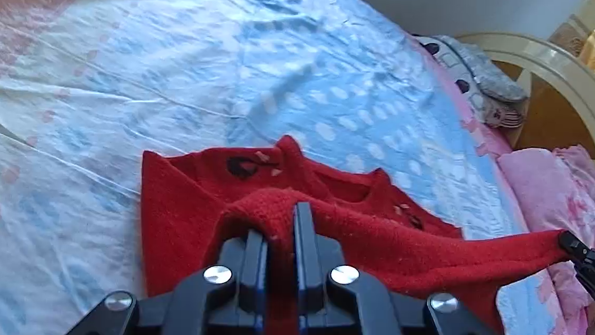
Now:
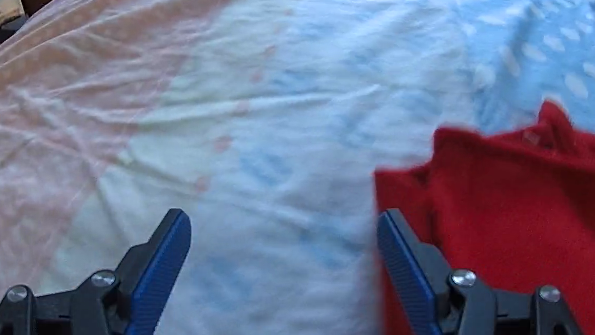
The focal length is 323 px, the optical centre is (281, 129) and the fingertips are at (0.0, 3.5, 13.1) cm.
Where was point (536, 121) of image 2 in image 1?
[272, 146]
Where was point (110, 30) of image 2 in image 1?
out of view
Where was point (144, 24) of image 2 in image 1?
[6, 0]
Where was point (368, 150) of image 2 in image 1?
[143, 140]
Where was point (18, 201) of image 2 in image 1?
out of view
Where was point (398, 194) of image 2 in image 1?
[154, 169]
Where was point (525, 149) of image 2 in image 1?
[251, 161]
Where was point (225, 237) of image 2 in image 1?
[44, 180]
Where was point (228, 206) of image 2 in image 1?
[47, 159]
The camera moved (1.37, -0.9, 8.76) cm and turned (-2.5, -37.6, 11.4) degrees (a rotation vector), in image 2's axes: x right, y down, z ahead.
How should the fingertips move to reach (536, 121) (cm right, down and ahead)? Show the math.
Match in image 1: (272, 146)
Lens distortion: too large to triangulate
Depth ≈ 18.3 cm
Right of the camera ≈ 18.9 cm
Down from the camera ≈ -0.6 cm
Offset = (right, down, depth) - fingertips = (18.9, -0.6, 18.3) - (0.0, 3.5, 13.1) = (18.9, -4.1, 5.2) cm
Is that point where the fingertips would close? no
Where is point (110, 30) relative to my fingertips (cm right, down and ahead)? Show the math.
Match in image 1: out of view, so can't triangulate
Depth ≈ 26.8 cm
Right of the camera ≈ -16.4 cm
Down from the camera ≈ -9.4 cm
Offset = (right, down, depth) - fingertips = (-16.4, -9.4, 26.8) - (0.0, 3.5, 13.1) = (-16.4, -12.9, 13.7) cm
Is that point where the fingertips would close? no
